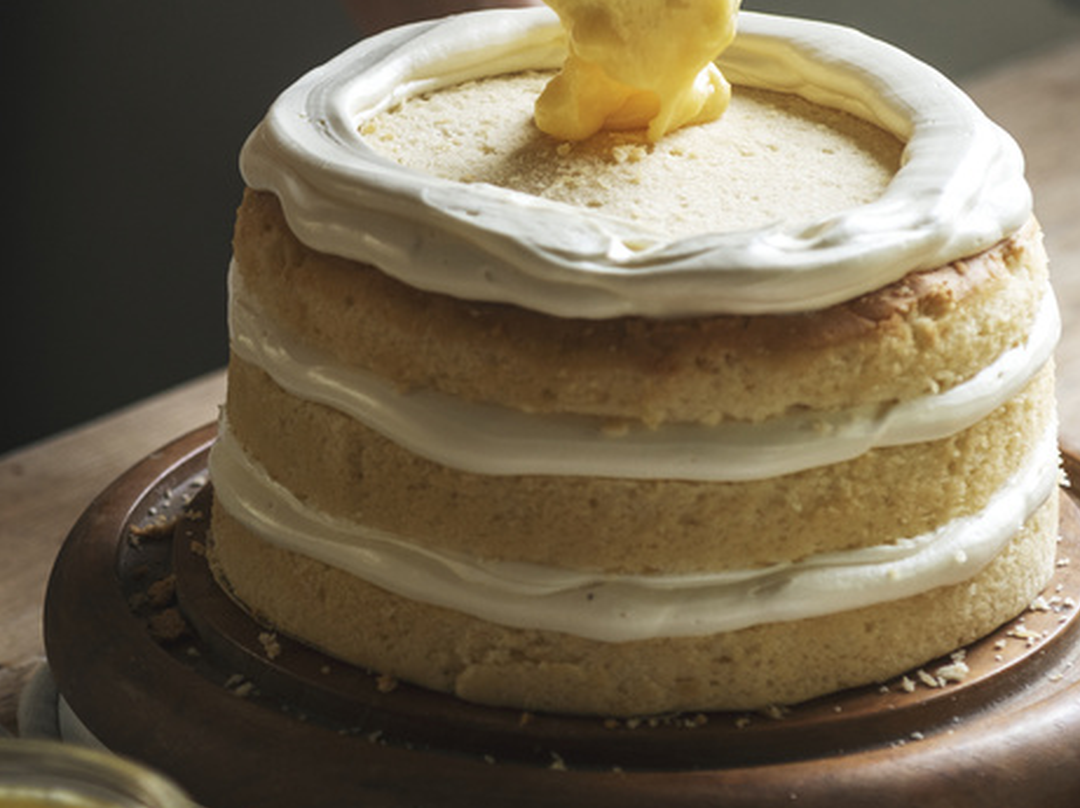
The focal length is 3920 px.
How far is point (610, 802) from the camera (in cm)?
77.9
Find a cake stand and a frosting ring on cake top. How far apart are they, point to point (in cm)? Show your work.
Cake stand: pixel (659, 783), depth: about 78.2 cm
Frosting ring on cake top: pixel (589, 244), depth: about 78.3 cm
Offset in the image plane: about 10.8 cm
Depth offset = 78.3 - 78.2 = 0.1 cm
Distance = sqrt(offset in the image plane^2 + depth offset^2) = sqrt(10.8^2 + 0.1^2) = 10.8 cm
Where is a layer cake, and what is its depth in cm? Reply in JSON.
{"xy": [631, 375], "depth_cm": 78.3}
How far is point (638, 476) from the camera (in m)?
0.790
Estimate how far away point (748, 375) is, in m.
0.785
